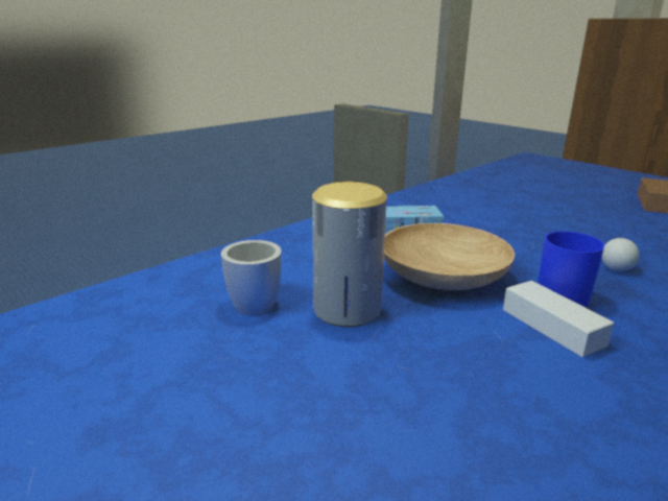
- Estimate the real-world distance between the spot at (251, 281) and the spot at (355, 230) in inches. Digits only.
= 4.3
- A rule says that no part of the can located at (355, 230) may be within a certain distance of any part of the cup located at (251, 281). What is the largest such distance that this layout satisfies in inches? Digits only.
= 1.2
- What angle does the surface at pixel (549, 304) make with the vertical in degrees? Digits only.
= 89
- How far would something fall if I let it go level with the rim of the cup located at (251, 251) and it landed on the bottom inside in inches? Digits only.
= 2.2
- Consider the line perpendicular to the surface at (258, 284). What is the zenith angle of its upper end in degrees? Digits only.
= 85
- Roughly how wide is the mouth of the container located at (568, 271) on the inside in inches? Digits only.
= 2.0
